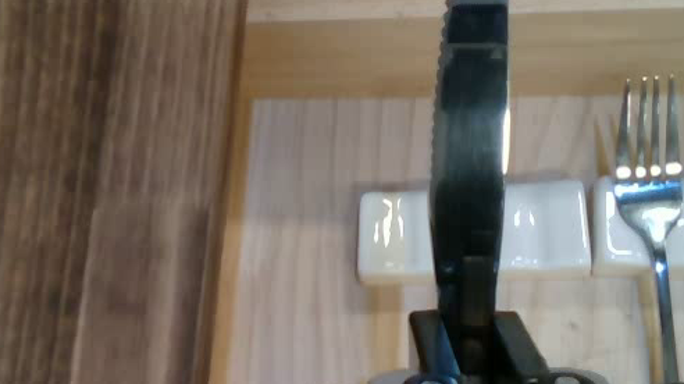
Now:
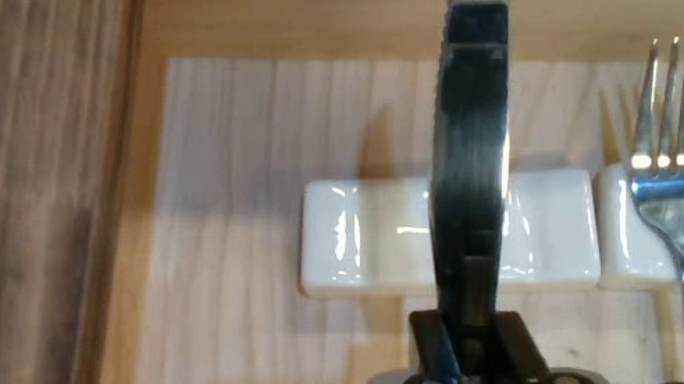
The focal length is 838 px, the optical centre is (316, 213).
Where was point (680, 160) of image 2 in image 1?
[653, 171]
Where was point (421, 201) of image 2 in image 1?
hidden
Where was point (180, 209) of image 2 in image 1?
[263, 218]
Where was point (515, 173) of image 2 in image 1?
[524, 183]
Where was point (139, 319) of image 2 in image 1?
[231, 303]
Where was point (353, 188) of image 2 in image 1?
[398, 198]
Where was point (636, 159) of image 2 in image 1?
[619, 171]
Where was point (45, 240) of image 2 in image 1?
[177, 231]
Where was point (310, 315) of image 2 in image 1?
[365, 299]
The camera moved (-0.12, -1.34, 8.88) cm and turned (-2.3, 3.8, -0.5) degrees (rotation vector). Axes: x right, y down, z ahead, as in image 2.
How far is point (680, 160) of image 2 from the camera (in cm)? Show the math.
In image 1: (653, 171)
Lens distortion: small
With the camera's turn undone = (653, 171) rotated by (2.3, -3.8, 0.5) degrees = (591, 141)
Disparity in x = 591 - 680 = -89 px
Pixels from centre = 591 - 316 = 275 px
Depth = (focal length * move right - pixels from centre * move ahead) / disparity = (838 * (-0.12) - 275 * 8.88) / (-89) = (-100.56 - 2442) / (-89) = -2542.56 / (-89) = 28.6 cm
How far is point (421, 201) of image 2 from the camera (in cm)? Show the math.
In image 1: hidden, so can't triangulate
Depth: about 30.4 cm
